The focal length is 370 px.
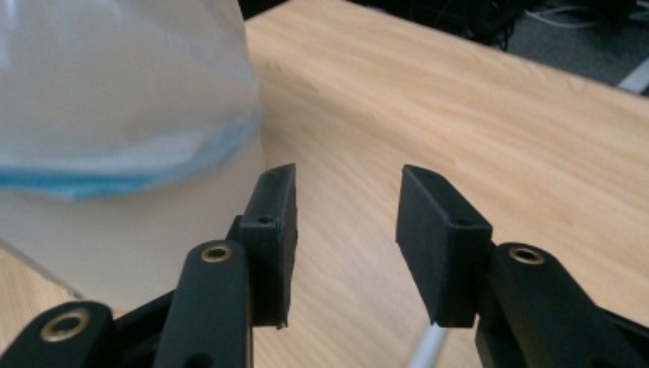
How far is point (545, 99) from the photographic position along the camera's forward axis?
0.373 m

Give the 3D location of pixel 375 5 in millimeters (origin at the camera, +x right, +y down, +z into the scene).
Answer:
(216, -755, 1539)

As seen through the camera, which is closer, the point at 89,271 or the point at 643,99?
the point at 89,271

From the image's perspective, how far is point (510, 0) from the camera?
1562 mm

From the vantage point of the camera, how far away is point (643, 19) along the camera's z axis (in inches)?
61.33

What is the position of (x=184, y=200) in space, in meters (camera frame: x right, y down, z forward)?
(-0.082, 0.010, 0.210)

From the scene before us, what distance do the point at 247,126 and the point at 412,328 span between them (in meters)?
0.169

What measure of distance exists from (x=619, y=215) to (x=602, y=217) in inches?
0.49

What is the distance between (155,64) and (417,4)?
157.0 centimetres

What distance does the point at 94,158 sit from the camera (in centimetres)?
15.5

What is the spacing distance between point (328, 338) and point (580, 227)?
0.200 metres

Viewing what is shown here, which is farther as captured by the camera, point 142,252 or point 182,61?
point 142,252

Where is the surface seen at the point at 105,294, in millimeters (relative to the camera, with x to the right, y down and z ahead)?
(-142, 72, 232)

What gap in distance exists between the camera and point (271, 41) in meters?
0.517

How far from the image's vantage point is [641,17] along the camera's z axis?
156.5 cm

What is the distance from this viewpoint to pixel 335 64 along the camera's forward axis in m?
0.456

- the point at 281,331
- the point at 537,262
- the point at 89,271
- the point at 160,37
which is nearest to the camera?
the point at 537,262

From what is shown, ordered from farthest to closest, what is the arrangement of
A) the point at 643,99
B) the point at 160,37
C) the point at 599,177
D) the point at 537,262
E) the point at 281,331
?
the point at 643,99 > the point at 599,177 > the point at 281,331 > the point at 160,37 > the point at 537,262

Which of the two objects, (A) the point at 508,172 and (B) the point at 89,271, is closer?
(B) the point at 89,271

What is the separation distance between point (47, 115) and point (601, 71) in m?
1.758

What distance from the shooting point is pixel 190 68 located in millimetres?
174

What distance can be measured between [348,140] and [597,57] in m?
1.584

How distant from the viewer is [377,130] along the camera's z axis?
366mm
